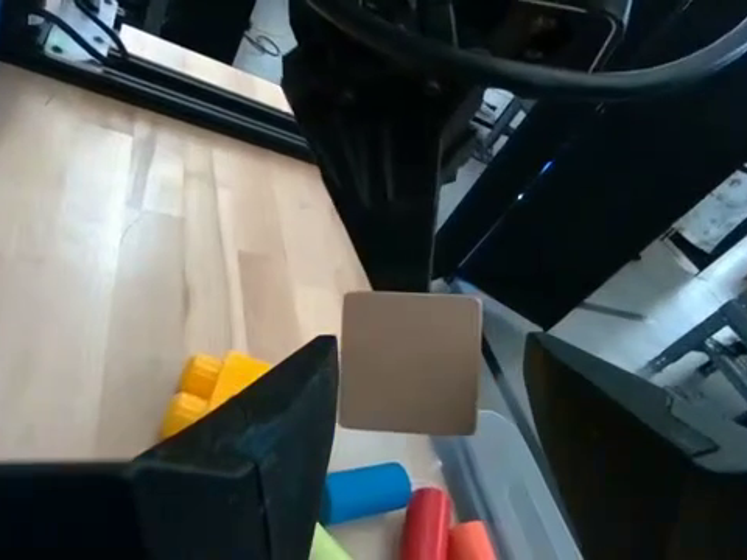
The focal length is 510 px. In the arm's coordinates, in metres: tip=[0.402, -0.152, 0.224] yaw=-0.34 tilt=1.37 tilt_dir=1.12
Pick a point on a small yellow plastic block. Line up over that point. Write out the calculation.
Small yellow plastic block: at (203, 366)
Where the gripper would land: (429, 365)
Offset right in the picture ≈ -0.034 m
Offset up in the picture ≈ 0.149 m
Picture right, in the arm's axes = (cos(yaw), sin(yaw)) = (cos(-0.34), sin(-0.34)) = (0.943, -0.333)
Picture up, in the arm's axes = (-sin(yaw), cos(yaw)) = (0.333, 0.943)
Move = offset right × picture right + offset up × picture up = -0.034 × (0.943, -0.333) + 0.149 × (0.333, 0.943) = (0.018, 0.152) m
Goal = tip + move = (0.402, -0.152) + (0.018, 0.152) = (0.420, 0.000) m
Length of the move = √(0.018² + 0.152²) = 0.153 m
Already lined up (within 0.02 m)? 0.153 ≥ 0.02, so no
